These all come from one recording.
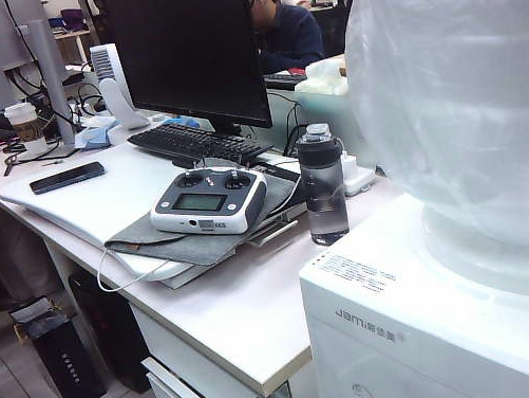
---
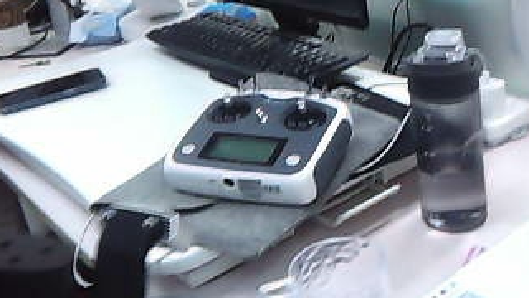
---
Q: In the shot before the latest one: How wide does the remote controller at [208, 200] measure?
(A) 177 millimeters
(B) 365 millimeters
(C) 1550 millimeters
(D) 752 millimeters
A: (A)
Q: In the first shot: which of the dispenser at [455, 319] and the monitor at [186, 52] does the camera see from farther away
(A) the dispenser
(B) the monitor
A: (B)
